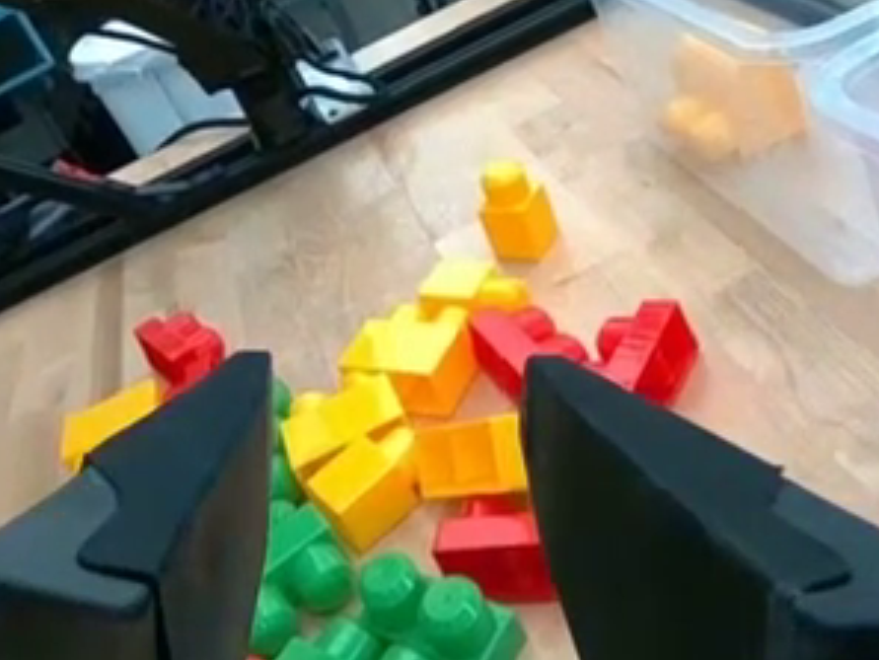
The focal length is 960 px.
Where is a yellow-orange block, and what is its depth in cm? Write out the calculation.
Pixel: (469, 454)
Opposite edges: (465, 422), (474, 496)
Size in pixels = √((474 - 465)² + (496 - 422)²) = 75 px
True size ≈ 3.4 cm
Distance = focal length · true size / size in pixels = 960 · 3.4 / 75 = 43.5 cm
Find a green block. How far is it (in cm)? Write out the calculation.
Pixel: (427, 614)
Opposite edges: (416, 649), (463, 577)
Size in pixels = √((463 - 416)² + (649 - 577)²) = 86 px
True size ≈ 3.4 cm
Distance = focal length · true size / size in pixels = 960 · 3.4 / 86 = 38.0 cm
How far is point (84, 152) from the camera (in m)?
2.879
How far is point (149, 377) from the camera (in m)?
0.660
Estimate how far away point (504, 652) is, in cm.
37.2
